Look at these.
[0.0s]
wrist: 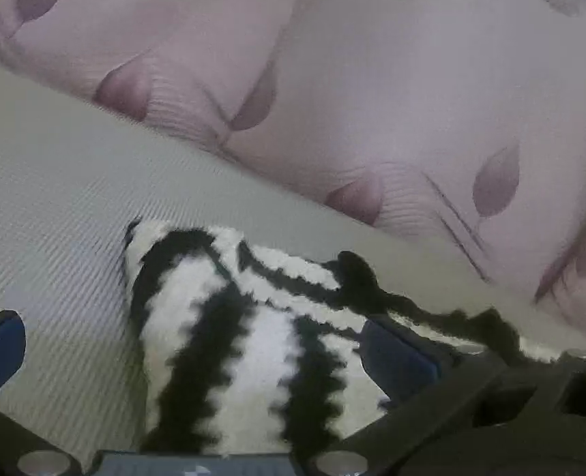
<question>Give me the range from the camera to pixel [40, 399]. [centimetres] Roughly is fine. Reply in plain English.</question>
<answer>It's 16 centimetres away.</answer>
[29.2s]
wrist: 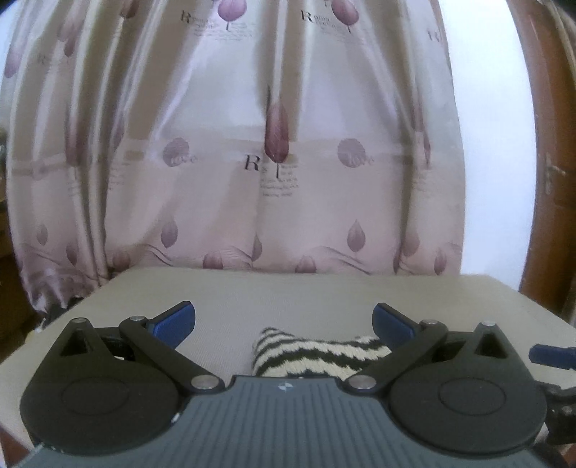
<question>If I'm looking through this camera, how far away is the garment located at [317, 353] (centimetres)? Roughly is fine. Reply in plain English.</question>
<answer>The depth is 26 centimetres.</answer>
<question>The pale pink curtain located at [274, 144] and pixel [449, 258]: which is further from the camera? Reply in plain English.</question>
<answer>Farther: pixel [449, 258]</answer>
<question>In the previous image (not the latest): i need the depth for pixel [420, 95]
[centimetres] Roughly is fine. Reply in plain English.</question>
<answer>Roughly 47 centimetres.</answer>
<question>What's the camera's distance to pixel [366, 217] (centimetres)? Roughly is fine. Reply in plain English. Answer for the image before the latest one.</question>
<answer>Depth: 52 centimetres.</answer>
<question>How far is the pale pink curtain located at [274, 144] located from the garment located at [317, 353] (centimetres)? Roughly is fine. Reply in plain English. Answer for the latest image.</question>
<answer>It comes to 48 centimetres.</answer>
